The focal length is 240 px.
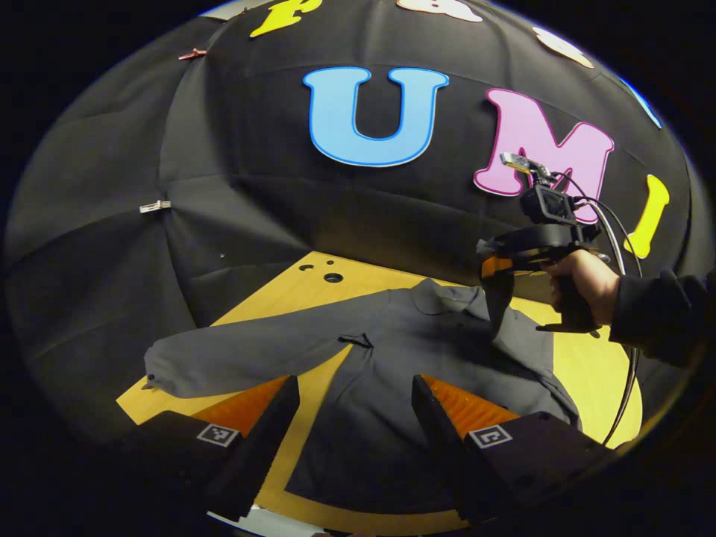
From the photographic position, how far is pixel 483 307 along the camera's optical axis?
0.525 m

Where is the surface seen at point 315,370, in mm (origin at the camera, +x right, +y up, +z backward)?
(-67, -183, -344)

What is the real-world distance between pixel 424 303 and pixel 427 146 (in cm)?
40.7

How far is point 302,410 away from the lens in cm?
26.7

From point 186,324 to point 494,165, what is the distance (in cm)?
101.8

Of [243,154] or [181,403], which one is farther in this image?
[243,154]

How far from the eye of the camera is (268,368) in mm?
337

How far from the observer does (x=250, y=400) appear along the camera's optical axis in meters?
0.106

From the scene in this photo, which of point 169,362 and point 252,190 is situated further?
point 252,190

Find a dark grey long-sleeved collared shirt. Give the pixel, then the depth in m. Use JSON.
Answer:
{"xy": [396, 359], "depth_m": 0.369}

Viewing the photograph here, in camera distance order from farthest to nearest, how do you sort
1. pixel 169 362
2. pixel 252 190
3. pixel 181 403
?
pixel 252 190 → pixel 169 362 → pixel 181 403

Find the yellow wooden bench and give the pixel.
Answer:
[596,365]

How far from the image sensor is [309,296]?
55.2 centimetres

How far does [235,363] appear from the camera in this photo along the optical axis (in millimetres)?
334

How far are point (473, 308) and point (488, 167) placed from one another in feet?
1.222

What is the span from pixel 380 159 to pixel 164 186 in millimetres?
653

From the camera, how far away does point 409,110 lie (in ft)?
1.314

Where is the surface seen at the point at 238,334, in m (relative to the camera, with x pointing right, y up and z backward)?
(-0.227, -0.141, -0.398)

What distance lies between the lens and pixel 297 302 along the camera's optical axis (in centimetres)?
52.5
